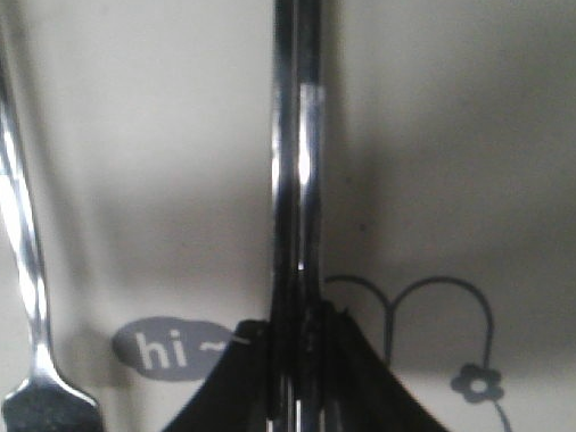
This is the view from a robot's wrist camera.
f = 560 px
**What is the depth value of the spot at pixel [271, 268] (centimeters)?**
12.4

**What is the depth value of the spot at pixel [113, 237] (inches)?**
5.0

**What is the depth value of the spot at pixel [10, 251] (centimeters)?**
13.1

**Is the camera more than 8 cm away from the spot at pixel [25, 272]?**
yes

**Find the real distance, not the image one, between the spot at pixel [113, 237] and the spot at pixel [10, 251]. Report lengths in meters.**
0.025

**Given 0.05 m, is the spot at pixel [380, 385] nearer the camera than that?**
no

